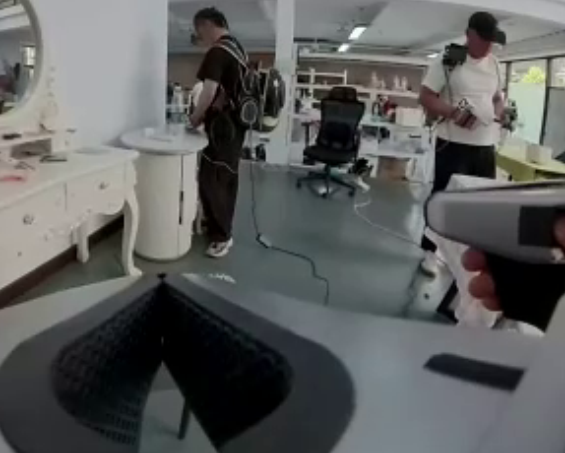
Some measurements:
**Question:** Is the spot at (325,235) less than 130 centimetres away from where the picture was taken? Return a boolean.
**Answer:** false

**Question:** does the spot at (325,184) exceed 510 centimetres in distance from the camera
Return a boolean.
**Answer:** false

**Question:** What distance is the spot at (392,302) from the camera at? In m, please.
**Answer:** 1.886 metres

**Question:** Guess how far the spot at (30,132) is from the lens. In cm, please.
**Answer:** 90.8 centimetres

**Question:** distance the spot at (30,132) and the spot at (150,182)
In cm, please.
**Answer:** 72.8 centimetres

